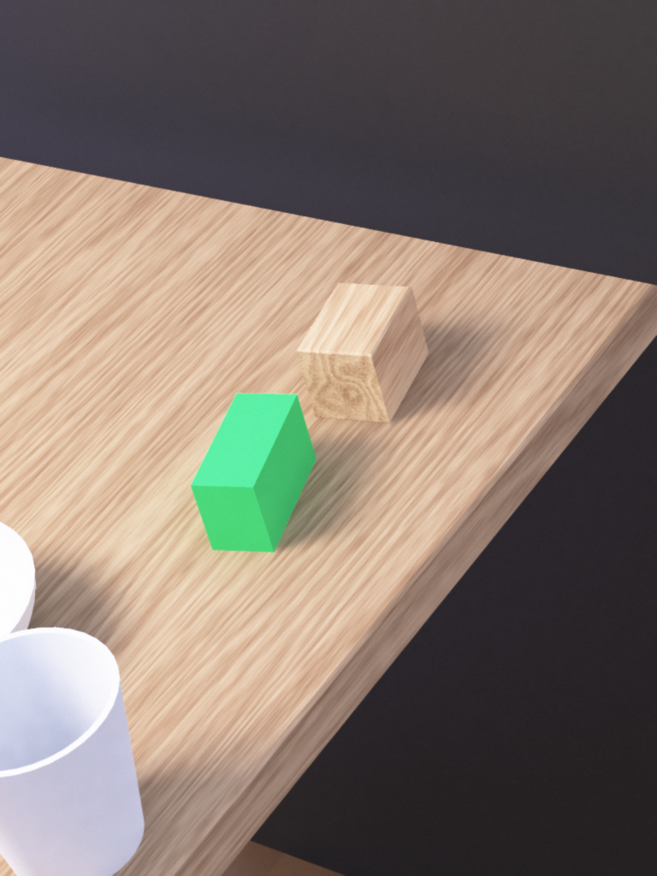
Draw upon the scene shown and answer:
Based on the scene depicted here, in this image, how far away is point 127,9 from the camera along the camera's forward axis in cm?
154.9

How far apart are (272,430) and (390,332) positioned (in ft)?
0.290

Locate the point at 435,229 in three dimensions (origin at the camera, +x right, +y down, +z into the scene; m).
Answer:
(0.062, -0.122, 1.518)

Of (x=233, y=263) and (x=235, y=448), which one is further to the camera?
(x=233, y=263)

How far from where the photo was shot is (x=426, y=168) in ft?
4.884

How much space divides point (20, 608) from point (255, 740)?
0.428ft

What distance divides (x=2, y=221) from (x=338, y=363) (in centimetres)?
33.6

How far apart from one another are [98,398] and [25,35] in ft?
1.095

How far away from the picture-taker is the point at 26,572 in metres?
1.234

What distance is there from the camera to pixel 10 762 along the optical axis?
1.137 metres

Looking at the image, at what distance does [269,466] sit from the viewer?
4.095ft

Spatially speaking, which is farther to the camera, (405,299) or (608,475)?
(608,475)

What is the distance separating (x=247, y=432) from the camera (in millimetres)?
1265

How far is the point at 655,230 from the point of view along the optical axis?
1415mm

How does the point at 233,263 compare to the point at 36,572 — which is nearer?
the point at 36,572

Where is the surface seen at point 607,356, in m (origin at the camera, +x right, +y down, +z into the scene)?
(0.143, -0.042, 1.328)

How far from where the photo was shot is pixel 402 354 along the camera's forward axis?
132.1cm
